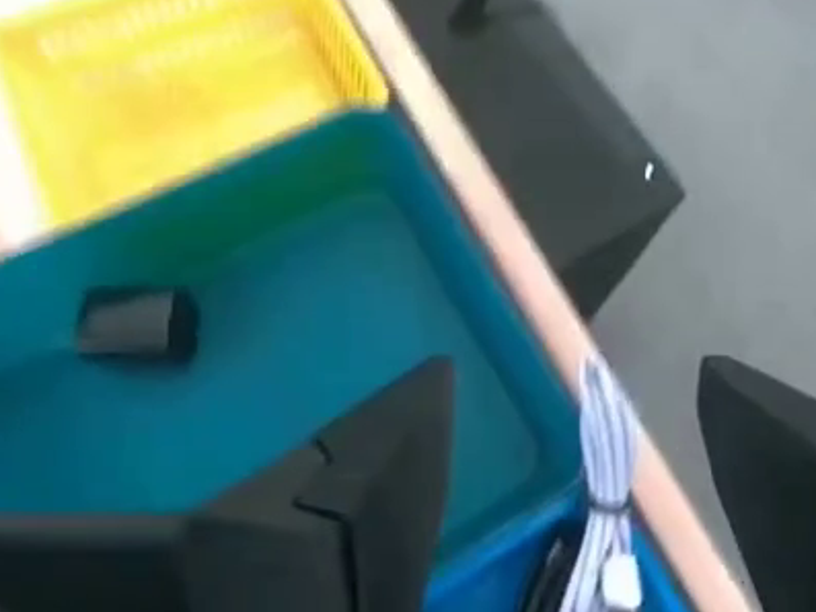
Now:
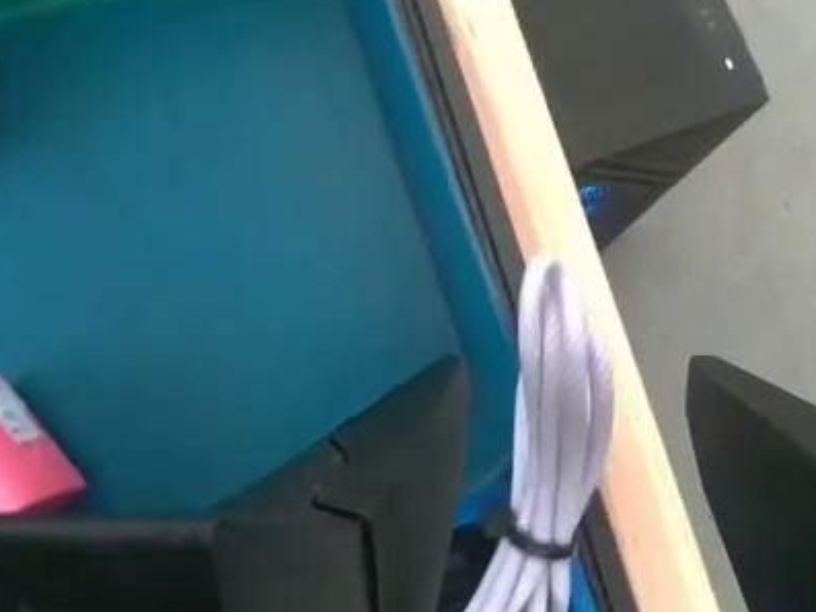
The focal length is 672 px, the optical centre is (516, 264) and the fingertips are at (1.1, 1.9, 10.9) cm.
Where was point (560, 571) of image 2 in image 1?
[623, 521]
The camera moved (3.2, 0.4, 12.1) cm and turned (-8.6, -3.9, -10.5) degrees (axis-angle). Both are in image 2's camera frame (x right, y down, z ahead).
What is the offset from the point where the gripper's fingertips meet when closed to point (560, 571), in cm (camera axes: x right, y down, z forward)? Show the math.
In image 1: (623, 521)
Lens distortion: small
With the camera's turn undone = (623, 521) rotated by (8.6, 3.9, 10.5) degrees = (626, 432)
Shift in y = 432 − 571 = -139 px
Pixels from centre = 432 − 264 = 168 px
Depth = (focal length × move down − pixels from centre × move ahead) ÷ shift = (672 × 0.4 − 168 × 12.1) ÷ (-139) = (268.8 − 2032.8) ÷ (-139) = -1764 ÷ (-139) = 12.7 cm
Right of the camera = (x − centre x) × depth ÷ focal length = (560 − 516) × 12.7 ÷ 672 = 0.8 cm
Down from the camera = (y − centre y) × depth ÷ focal length = (571 − 264) × 12.7 ÷ 672 = 5.8 cm
Offset = (right, down, depth) − fingertips = (0.8, 5.8, 12.7) − (1.1, 1.9, 10.9) = (-0.3, 3.9, 1.8) cm
Between the fingers? no
